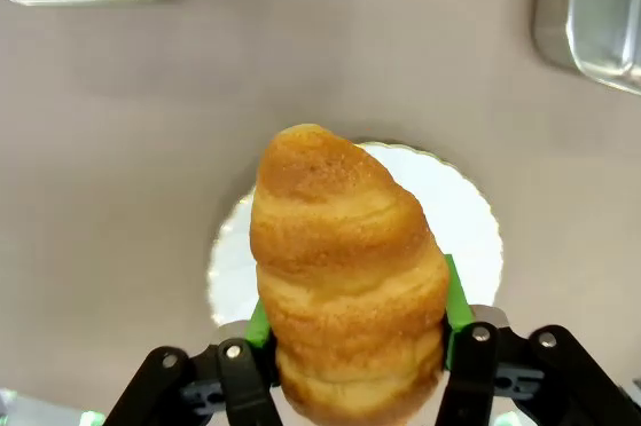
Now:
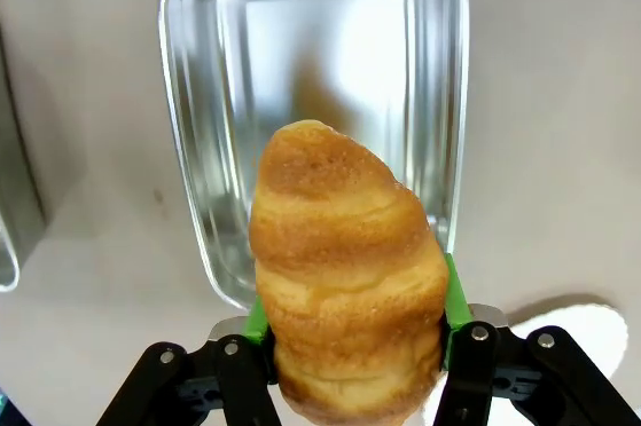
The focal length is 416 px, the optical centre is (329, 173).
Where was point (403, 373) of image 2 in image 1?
moved
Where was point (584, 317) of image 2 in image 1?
[425, 177]
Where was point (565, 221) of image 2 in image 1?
[383, 24]
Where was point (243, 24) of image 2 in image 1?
out of view
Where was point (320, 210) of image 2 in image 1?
moved
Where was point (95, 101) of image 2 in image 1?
out of view
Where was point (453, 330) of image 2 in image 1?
on the gripper
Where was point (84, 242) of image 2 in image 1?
out of view
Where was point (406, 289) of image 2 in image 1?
moved
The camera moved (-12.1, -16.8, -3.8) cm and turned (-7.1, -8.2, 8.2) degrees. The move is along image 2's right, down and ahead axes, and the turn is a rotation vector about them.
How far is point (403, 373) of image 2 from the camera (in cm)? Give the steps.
Same point in image 1: it moved, so can't triangulate
Depth ≈ 10.4 cm
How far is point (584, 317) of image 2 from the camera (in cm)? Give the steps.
Same point in image 1: (425, 177)
Lens distortion: too large to triangulate
Depth ≈ 29.9 cm
